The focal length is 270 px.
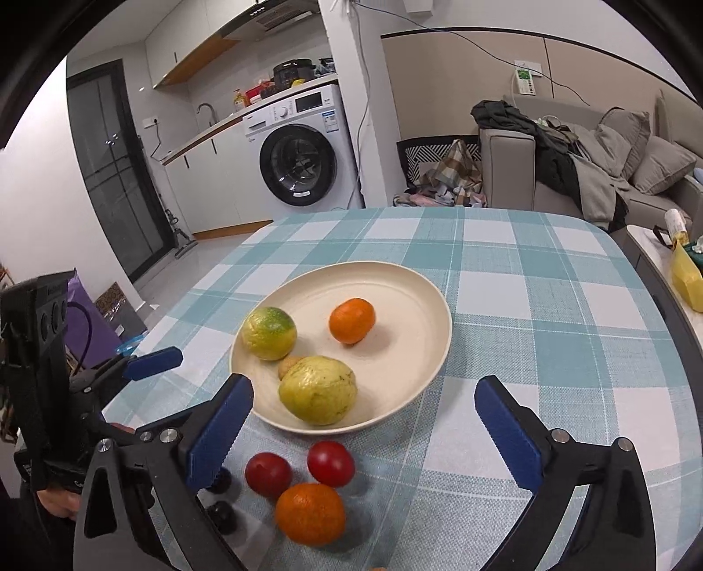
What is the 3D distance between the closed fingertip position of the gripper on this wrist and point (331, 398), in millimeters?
40

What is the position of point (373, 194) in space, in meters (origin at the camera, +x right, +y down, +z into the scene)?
(0.048, -0.582, 1.348)

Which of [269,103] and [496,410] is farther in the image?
[269,103]

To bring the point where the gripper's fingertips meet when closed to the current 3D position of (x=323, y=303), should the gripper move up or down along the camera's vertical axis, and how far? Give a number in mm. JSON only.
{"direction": "up", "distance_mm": 38}

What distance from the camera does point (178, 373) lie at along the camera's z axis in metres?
0.25

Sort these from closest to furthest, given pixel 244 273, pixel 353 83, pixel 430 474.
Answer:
pixel 430 474, pixel 244 273, pixel 353 83

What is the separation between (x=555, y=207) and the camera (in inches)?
32.34

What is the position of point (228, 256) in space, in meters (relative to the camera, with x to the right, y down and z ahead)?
(-0.264, -0.094, 0.475)

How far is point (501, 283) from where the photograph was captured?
267mm

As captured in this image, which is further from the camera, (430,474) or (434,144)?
(434,144)

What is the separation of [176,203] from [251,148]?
1.22m

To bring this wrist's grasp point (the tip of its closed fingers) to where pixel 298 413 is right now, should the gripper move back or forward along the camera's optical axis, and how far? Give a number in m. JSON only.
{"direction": "forward", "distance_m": 0.031}

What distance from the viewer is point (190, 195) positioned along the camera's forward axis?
1806 millimetres

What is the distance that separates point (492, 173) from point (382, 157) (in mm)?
597

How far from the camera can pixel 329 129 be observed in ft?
3.65

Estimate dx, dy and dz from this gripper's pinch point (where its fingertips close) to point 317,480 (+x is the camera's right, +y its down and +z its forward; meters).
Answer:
(-0.029, 0.071, 0.008)

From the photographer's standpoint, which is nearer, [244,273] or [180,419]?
[180,419]

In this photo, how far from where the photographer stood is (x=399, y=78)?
1.25m

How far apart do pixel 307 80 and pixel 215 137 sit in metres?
0.73

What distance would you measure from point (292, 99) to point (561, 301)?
1431 millimetres

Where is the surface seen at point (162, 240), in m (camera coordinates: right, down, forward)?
(-1.817, -0.581, 1.888)

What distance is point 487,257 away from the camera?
1.021 feet

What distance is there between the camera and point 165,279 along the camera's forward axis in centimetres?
169.3

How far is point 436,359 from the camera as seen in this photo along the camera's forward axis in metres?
0.19

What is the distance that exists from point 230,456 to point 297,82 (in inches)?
64.43

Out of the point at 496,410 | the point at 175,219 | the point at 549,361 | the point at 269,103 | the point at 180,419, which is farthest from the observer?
the point at 175,219

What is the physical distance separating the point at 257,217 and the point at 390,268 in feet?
5.78
